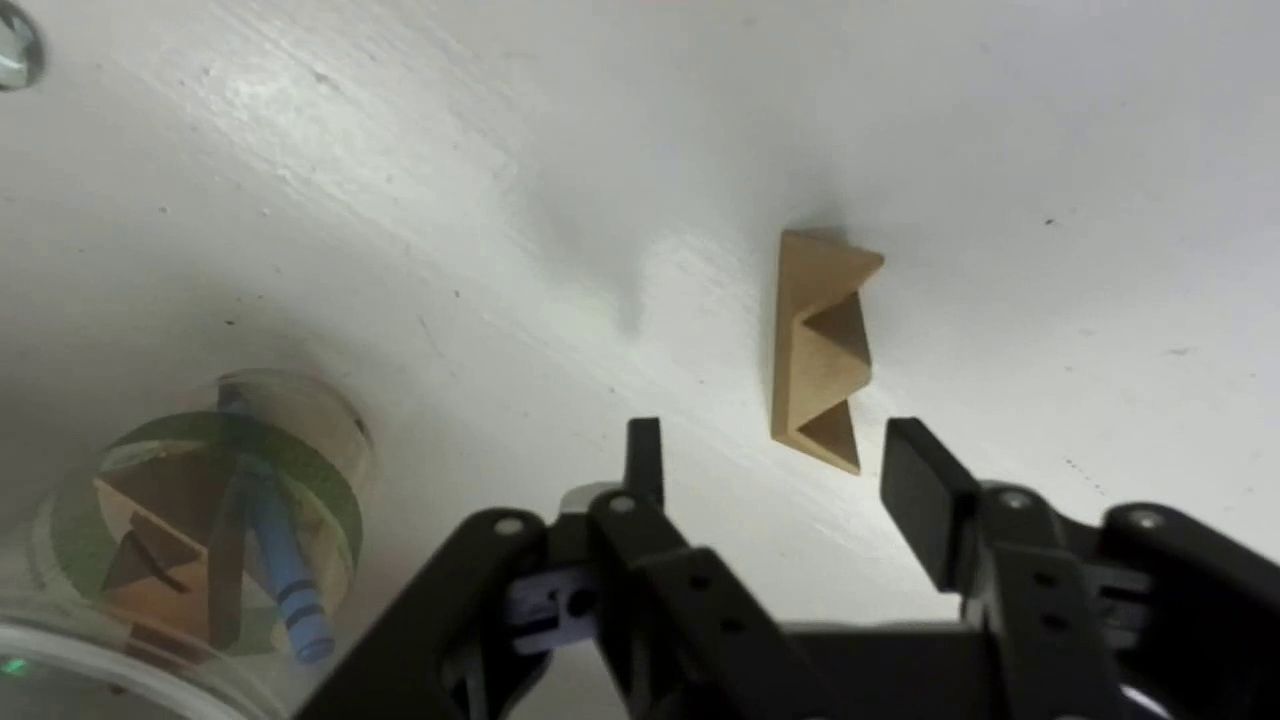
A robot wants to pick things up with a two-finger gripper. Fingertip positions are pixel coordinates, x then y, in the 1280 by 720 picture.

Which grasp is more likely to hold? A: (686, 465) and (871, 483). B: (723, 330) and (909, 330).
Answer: B

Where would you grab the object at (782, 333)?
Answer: [[734, 362], [893, 357]]

